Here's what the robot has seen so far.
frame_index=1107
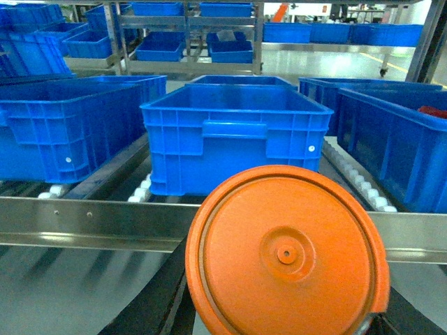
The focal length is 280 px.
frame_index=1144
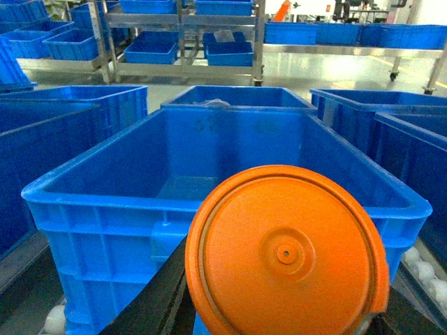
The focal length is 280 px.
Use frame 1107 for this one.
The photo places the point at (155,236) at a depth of 18.8 inches.
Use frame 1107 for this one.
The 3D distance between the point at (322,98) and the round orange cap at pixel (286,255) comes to 36.5 inches.
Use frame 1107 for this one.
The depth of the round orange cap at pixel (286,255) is 2.6 inches.
